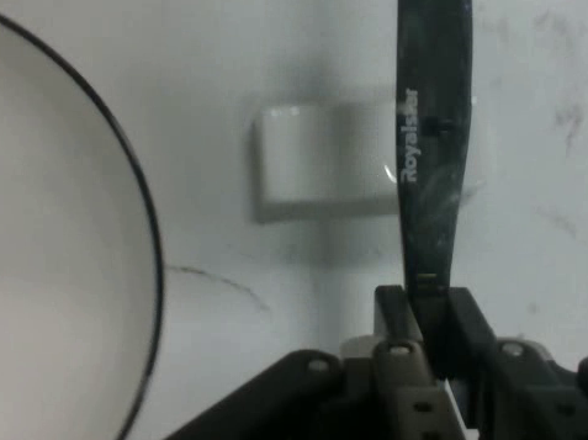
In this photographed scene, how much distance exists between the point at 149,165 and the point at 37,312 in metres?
0.058

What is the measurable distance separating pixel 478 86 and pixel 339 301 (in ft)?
0.279

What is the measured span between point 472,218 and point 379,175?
0.037 metres

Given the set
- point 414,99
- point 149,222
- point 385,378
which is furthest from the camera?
point 149,222

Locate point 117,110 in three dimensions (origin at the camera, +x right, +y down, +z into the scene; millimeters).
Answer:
(-58, -36, 243)

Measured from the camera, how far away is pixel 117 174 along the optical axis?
0.234 m

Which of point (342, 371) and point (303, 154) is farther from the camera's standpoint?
point (303, 154)

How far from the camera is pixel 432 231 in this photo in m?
0.175

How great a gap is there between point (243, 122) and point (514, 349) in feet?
0.436

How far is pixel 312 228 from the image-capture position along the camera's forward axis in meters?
0.245

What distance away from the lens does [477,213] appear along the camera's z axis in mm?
247

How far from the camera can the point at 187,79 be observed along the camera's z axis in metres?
0.244

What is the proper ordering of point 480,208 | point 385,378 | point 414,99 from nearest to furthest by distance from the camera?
point 385,378
point 414,99
point 480,208

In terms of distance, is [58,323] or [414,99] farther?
[58,323]

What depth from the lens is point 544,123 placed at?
0.248 m

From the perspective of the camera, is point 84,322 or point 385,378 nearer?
point 385,378

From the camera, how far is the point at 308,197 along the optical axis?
0.764 ft

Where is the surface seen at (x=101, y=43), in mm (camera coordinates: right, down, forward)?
(-63, -58, 243)

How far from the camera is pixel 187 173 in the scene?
24.4cm

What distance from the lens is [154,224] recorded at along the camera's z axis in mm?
225

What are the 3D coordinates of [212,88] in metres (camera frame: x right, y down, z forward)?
(-0.027, -0.044, 0.244)

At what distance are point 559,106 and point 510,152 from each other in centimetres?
2.2
